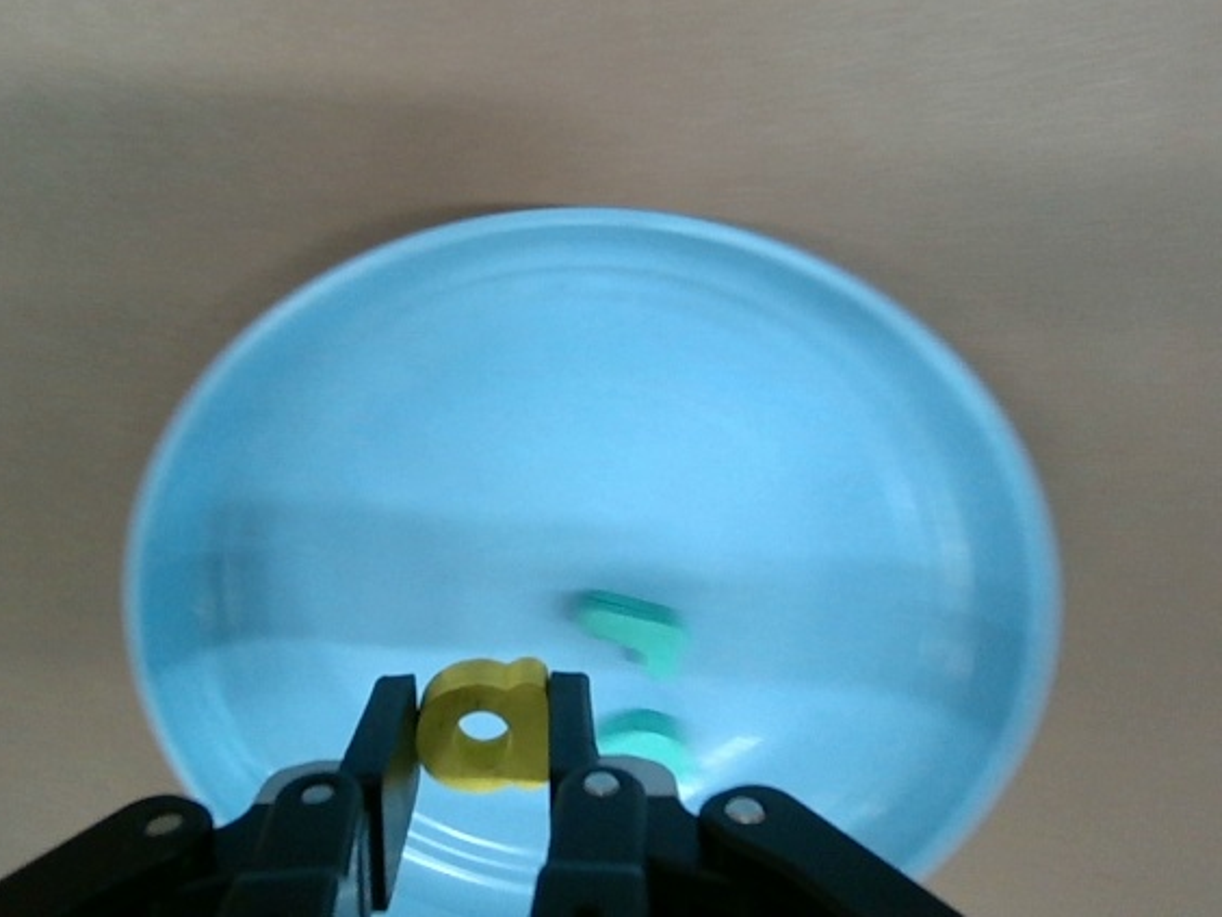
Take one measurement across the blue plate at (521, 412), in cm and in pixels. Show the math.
Physical size ≈ 18.6 cm
Edges: (142, 492), (1053, 563)
Apparent size = sqrt((1053 - 142)^2 + (563 - 492)^2) = 914 px
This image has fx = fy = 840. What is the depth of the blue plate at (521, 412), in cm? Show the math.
Distance = focal length * physical size / apparent size = 840 * 18.6 / 914 = 17.1 cm
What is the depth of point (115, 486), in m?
0.199
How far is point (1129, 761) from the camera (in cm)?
21.7
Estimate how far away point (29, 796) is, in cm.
23.4
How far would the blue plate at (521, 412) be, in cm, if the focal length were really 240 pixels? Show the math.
Distance = focal length * physical size / apparent size = 240 * 18.6 / 914 = 4.9 cm
